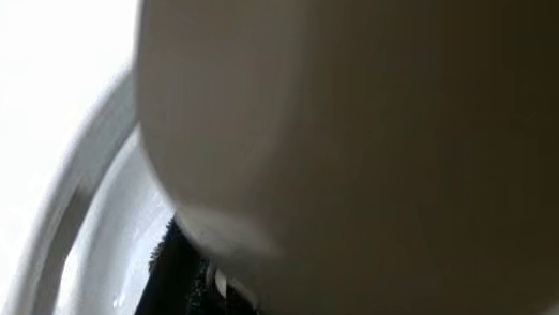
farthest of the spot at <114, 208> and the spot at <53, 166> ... The spot at <114, 208>
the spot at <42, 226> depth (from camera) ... 277mm
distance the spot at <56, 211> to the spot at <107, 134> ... 43mm
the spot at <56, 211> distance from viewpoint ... 287mm
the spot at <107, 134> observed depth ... 308mm
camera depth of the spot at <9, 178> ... 277mm
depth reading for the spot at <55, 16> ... 292mm
